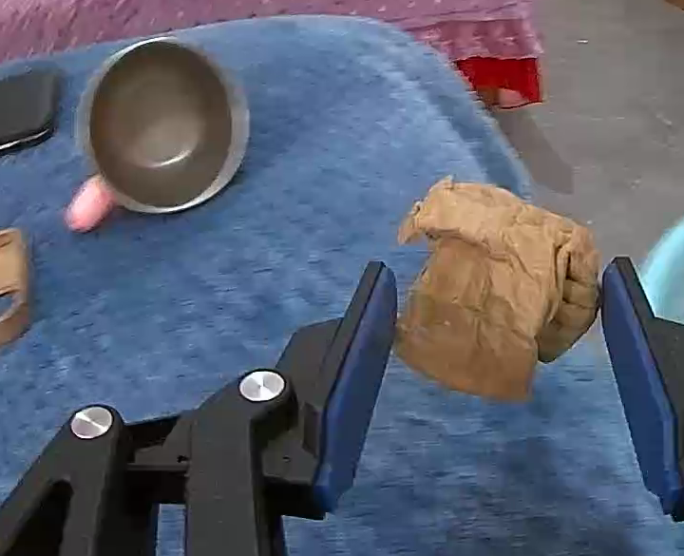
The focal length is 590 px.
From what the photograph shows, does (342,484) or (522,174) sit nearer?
(342,484)

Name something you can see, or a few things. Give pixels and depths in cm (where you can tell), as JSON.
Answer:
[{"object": "blue blanket", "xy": [212, 384]}, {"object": "tipped pink mug", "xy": [164, 127], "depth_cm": 30.6}]

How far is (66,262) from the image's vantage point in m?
0.263

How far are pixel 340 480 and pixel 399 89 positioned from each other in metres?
0.306

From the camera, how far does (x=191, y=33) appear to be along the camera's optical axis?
426mm

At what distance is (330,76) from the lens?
0.349 metres

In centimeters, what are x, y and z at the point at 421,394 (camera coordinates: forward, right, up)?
(19.0, 2.4, -3.9)

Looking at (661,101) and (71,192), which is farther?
(661,101)

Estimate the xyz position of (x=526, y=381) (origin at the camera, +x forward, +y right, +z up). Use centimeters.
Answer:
(11.8, 3.7, -2.3)

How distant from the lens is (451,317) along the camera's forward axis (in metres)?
0.121

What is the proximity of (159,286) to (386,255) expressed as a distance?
0.320ft

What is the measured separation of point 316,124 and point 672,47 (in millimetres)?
1699

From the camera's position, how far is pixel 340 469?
79mm

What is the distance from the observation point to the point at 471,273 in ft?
0.384

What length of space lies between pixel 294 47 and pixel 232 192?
153 mm

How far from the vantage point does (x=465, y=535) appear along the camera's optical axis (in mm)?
153

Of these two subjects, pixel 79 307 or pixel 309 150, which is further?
pixel 309 150

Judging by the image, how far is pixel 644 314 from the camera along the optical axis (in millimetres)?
89
